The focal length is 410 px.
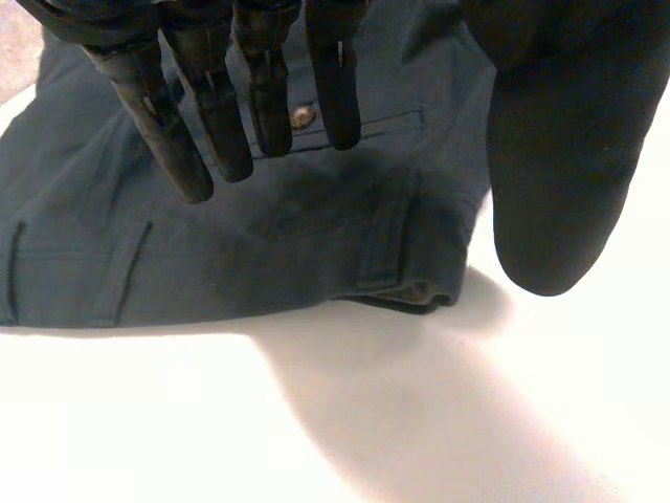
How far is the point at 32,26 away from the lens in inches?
24.43

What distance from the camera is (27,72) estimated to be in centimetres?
63.9
